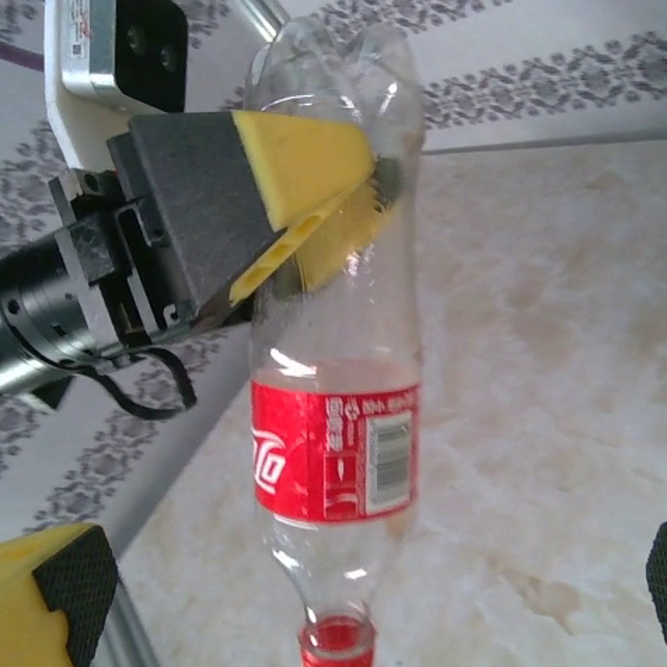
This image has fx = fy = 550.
Operator: Judging by the photo, are the gripper fingertips left of the red label or right of it?
(1) right
(2) left
Robot: (1) right
Operator: in the photo, which way should the gripper shift sideways to get out of the way of the red-labelled bottle?
(1) right
(2) left
Robot: (1) right
Operator: Starting at the red label in the picture, would you move down or up to reach the red-labelled bottle?
(1) down
(2) up
Robot: (2) up
